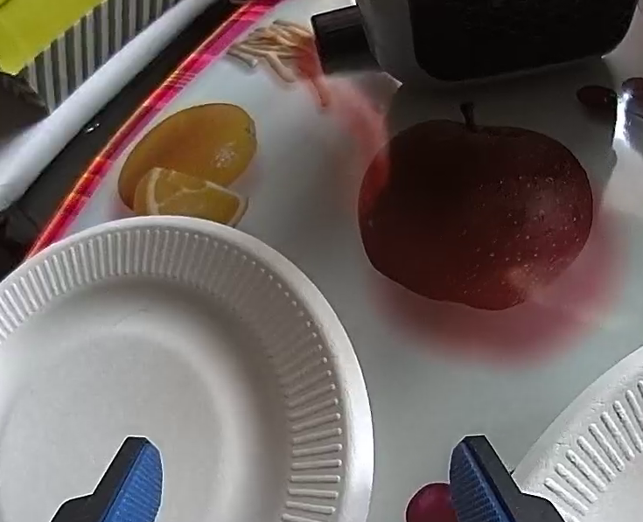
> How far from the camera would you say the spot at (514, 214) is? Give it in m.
0.174 metres
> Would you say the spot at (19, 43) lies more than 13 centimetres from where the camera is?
Yes
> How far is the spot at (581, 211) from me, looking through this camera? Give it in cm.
16.9 centimetres
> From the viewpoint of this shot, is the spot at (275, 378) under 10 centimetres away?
No
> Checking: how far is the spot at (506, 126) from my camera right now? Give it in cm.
19.6 centimetres
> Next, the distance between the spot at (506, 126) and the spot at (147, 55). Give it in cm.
24.3 centimetres
